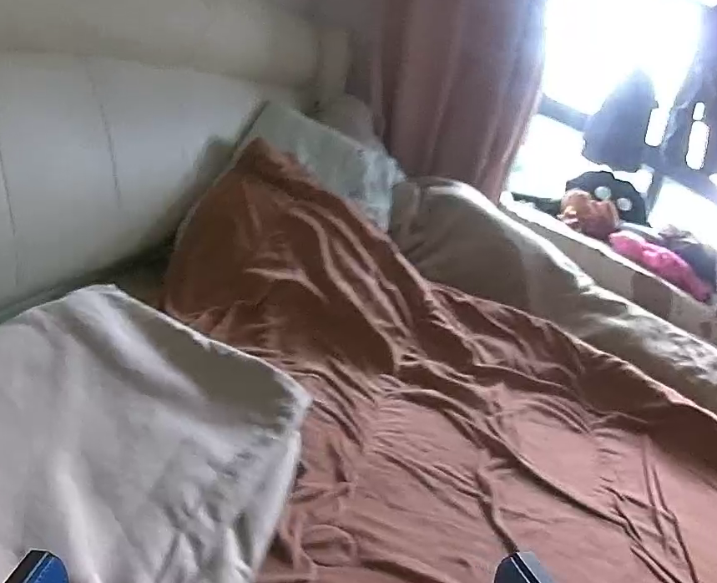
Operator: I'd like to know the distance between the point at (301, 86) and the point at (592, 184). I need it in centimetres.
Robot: Approximately 138.2 cm.
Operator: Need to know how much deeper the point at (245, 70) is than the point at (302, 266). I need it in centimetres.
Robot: Approximately 21.5 cm.
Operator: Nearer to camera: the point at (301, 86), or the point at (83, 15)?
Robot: The point at (83, 15).
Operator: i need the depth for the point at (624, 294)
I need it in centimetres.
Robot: Approximately 166.2 cm.
